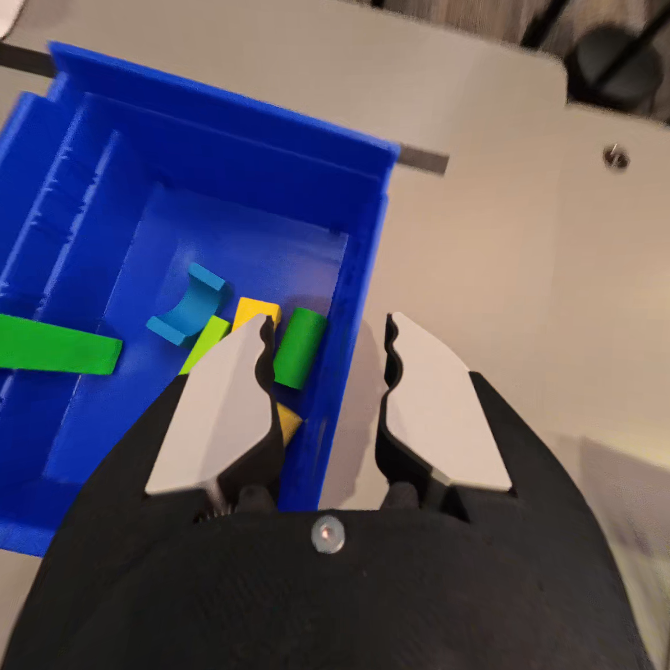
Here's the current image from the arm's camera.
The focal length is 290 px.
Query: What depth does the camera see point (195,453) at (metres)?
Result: 0.07 m.
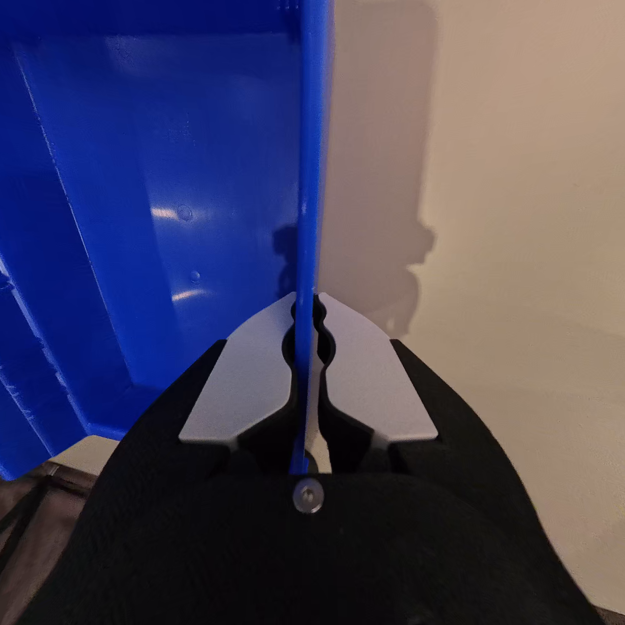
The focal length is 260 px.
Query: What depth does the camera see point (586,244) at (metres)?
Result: 0.14 m.
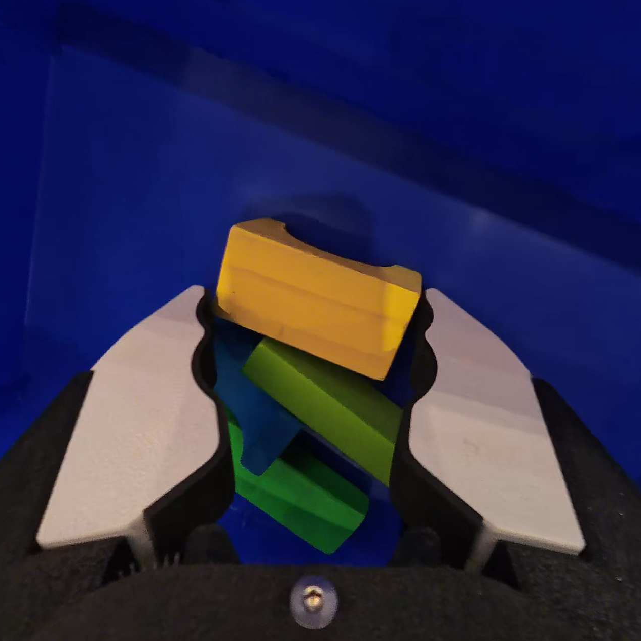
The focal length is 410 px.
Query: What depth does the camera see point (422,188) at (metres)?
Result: 0.14 m.
